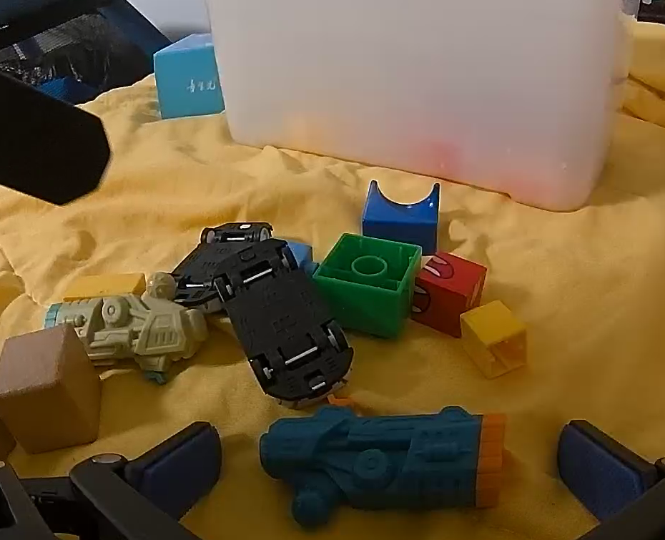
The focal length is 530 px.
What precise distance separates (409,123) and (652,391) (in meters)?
0.185

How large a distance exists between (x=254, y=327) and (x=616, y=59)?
0.658 ft

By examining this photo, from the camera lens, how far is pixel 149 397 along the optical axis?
17.0 centimetres

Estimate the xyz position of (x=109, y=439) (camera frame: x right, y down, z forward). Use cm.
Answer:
(-7.3, 5.3, 15.6)

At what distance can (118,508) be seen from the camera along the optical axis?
2.86 inches

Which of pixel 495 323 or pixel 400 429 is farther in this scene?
pixel 495 323

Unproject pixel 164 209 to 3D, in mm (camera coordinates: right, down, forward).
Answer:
(-88, -32, 267)

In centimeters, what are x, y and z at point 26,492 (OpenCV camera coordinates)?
(-5.4, 3.7, 7.5)

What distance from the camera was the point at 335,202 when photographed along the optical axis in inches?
9.88

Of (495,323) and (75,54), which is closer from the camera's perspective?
(495,323)

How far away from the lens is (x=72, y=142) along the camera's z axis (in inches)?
3.51

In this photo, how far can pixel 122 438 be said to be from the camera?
156 millimetres

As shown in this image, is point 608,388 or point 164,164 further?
point 164,164

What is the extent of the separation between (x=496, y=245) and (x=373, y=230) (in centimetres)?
5.6

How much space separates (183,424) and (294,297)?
2.14 inches

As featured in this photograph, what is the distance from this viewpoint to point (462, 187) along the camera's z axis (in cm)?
27.5

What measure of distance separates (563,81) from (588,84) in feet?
0.038

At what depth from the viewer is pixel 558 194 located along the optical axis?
247mm

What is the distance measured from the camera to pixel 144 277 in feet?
0.697

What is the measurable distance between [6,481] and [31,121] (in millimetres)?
63

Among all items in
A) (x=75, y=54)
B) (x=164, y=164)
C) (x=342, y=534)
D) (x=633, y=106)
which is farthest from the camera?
(x=75, y=54)

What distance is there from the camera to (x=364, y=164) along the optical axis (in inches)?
12.14

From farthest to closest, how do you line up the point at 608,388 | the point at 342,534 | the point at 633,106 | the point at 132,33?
the point at 132,33 → the point at 633,106 → the point at 608,388 → the point at 342,534
